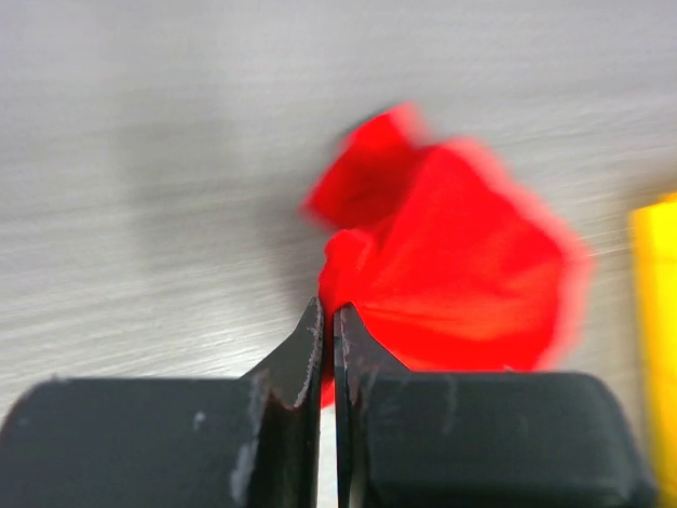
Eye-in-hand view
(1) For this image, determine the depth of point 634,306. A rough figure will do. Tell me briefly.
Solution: Estimated at 446 millimeters.
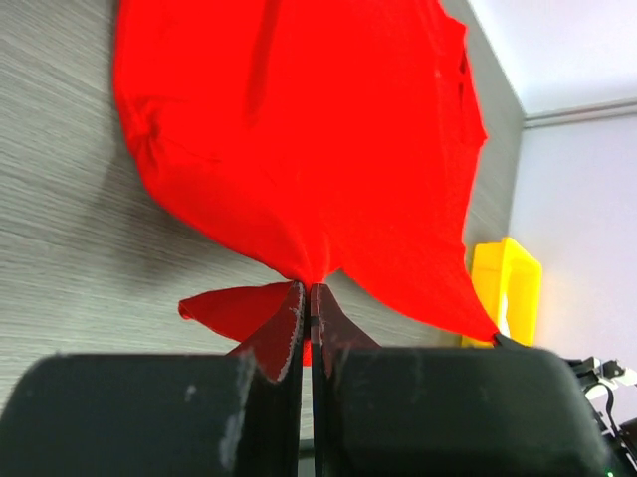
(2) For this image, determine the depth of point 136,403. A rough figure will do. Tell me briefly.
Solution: Estimated at 31 millimeters.
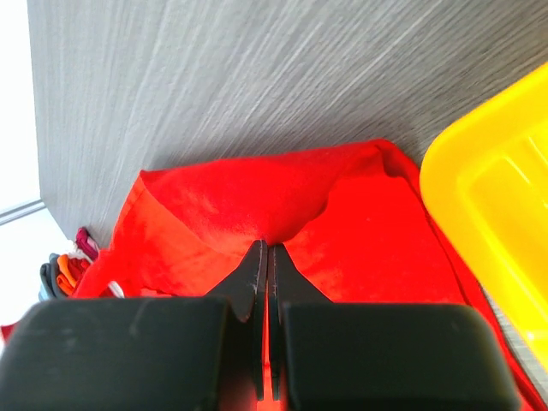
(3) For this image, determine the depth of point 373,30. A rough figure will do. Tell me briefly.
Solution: Estimated at 148 millimeters.
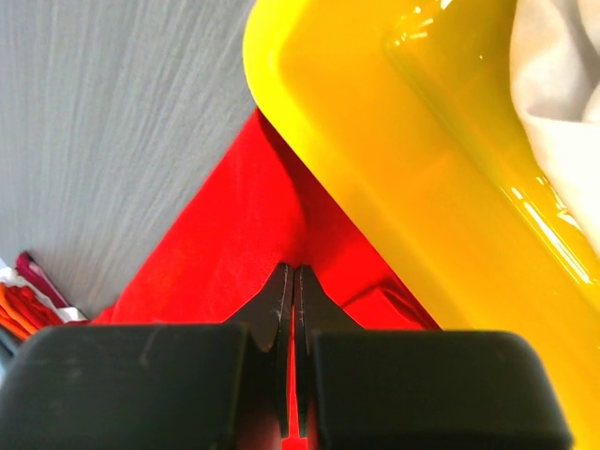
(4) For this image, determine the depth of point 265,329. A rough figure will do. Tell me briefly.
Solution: Estimated at 77 millimeters.
